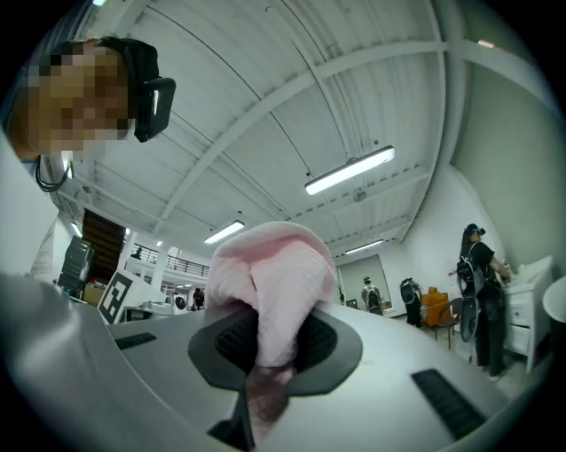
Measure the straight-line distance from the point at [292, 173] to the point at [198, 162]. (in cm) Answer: about 127.4 centimetres
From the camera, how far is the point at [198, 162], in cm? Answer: about 143.8 centimetres
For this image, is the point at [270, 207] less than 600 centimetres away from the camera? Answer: yep
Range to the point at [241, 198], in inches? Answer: about 86.4 inches
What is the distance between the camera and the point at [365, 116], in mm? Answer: about 1169 millimetres
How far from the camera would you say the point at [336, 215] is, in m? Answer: about 2.861 metres
